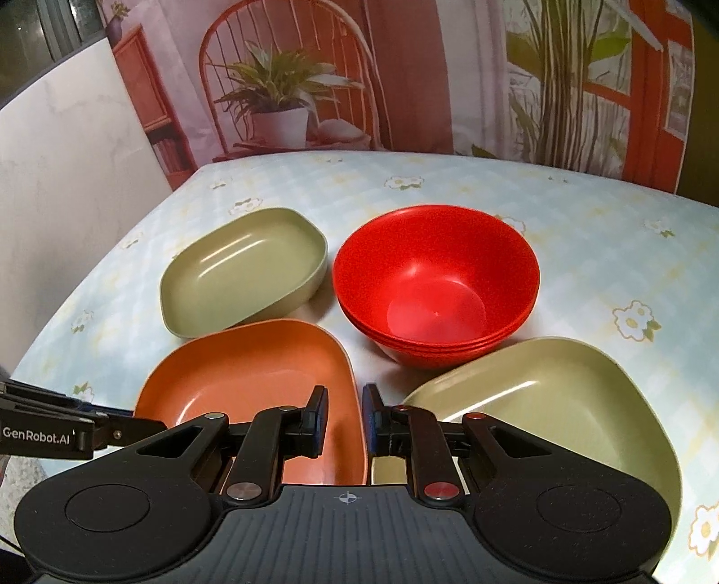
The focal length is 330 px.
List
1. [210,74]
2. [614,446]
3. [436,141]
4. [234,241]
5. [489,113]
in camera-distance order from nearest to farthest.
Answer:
1. [614,446]
2. [234,241]
3. [489,113]
4. [436,141]
5. [210,74]

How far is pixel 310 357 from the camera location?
188mm

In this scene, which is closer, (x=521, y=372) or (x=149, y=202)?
(x=521, y=372)

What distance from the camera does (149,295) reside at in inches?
12.84

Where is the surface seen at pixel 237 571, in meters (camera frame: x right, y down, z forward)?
(-0.015, 0.038, 0.036)

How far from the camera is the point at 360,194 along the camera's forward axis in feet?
1.210

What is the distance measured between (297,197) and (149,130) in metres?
0.737

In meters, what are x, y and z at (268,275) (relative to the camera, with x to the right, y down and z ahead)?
(-0.066, -0.033, 0.290)

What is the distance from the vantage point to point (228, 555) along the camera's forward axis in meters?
0.039

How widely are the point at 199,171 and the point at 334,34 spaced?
14.90 inches

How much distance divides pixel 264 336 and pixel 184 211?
0.377 metres

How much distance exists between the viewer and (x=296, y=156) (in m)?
0.515

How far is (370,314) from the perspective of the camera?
20.3cm

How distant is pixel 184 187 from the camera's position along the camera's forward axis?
0.553 metres

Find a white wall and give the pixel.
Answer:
(68,171)

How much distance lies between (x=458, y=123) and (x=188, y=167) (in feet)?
2.387

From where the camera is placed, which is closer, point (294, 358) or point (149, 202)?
point (294, 358)

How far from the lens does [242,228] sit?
1.063 feet
